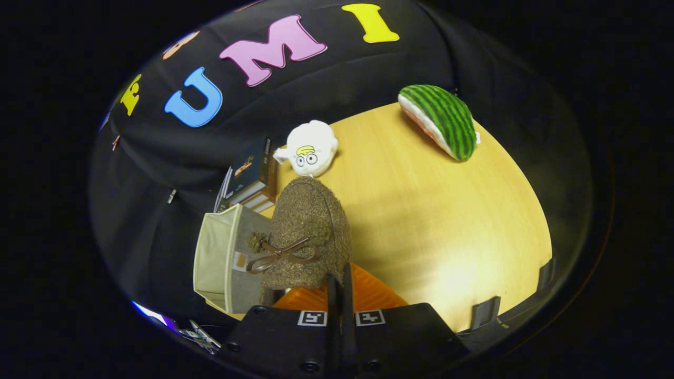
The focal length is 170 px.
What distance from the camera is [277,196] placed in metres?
0.545

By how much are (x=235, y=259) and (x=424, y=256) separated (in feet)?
1.150

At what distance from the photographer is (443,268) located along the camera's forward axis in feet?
0.845

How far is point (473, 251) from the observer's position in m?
0.240

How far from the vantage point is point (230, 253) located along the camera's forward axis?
241 mm

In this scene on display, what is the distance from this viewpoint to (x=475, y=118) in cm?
63.5

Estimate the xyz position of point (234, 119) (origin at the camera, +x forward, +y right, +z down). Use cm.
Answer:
(60.4, -49.4, -40.6)

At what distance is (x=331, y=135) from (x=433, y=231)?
1.301 ft

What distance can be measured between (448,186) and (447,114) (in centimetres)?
18.5

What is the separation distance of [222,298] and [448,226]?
0.577 meters

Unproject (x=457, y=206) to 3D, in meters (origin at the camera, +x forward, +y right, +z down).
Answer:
(0.298, 0.239, 0.023)

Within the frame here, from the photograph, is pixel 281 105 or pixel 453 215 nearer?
pixel 453 215

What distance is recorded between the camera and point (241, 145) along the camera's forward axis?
0.735 m

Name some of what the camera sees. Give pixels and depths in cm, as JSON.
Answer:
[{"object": "open beige storage box", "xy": [217, 257], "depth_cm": 34.4}, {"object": "fuzzy brown slipper", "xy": [308, 231], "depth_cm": 13.0}, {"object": "wooden table", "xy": [447, 221], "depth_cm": 29.6}]

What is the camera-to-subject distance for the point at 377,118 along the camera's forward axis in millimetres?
540

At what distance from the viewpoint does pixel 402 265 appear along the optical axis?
299mm

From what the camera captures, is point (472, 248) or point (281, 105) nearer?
point (472, 248)

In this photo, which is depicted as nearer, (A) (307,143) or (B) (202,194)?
(A) (307,143)
